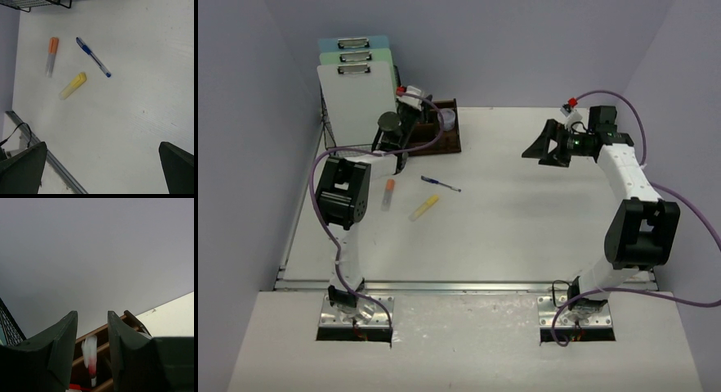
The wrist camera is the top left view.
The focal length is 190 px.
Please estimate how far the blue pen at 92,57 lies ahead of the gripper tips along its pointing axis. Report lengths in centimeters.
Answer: 31.4 centimeters
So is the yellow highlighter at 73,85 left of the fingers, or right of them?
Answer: Left
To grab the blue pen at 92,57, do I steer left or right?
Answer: Left
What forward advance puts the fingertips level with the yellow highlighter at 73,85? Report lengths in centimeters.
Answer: 30.2 centimeters
